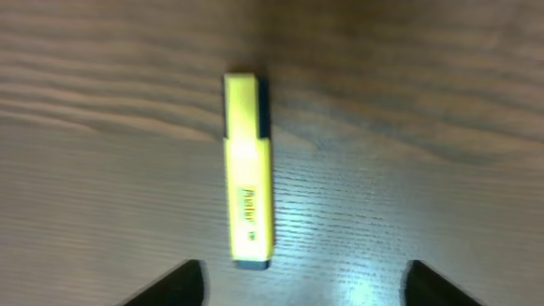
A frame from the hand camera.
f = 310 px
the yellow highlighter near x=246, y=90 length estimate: 11.7 centimetres
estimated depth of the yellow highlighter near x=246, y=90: 16.0 centimetres
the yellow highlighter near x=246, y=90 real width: 2.5 centimetres
